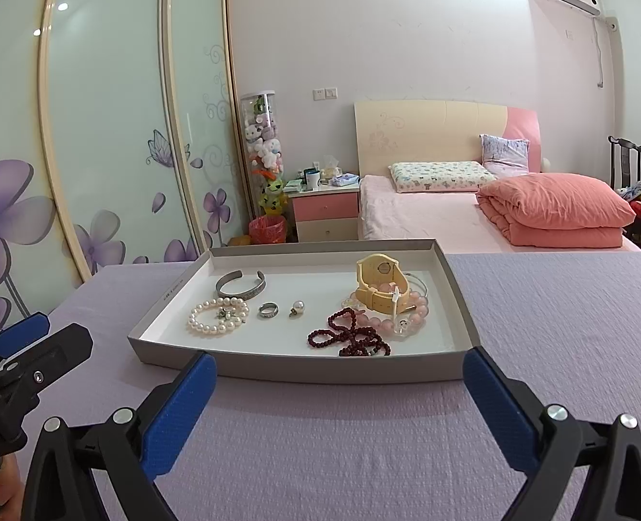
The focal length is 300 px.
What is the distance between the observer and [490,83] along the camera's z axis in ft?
5.56

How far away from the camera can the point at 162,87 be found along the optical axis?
1170 mm

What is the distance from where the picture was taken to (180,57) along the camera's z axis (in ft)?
4.05

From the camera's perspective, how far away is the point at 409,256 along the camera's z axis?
0.38 metres

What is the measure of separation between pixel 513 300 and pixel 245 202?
2.22m

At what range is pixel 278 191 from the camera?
2070 millimetres

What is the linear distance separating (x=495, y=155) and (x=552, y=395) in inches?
83.20

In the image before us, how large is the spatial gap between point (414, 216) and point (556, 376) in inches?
49.33

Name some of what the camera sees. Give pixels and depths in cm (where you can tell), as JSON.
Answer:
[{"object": "dark red bead strand", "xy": [348, 336]}, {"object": "white pearl bracelet", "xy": [218, 315]}, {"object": "cream-yellow watch", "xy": [382, 286]}, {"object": "pale pink bead bracelet", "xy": [387, 324]}, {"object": "lilac tablecloth", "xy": [389, 459], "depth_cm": 16.0}, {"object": "grey tray", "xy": [293, 372], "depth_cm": 22.3}]

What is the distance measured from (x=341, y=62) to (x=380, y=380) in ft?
7.25

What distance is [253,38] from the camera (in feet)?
5.78

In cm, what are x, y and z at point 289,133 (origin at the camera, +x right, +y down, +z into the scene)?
(-24.5, -95.3, 208.5)

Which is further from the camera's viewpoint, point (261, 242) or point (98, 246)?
point (261, 242)

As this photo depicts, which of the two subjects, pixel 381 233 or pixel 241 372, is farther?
pixel 381 233

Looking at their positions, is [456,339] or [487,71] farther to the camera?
[487,71]

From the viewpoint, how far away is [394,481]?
0.14m

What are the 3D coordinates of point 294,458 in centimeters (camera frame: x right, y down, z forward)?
(-2.0, 13.4, 17.0)

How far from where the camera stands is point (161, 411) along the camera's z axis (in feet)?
0.23
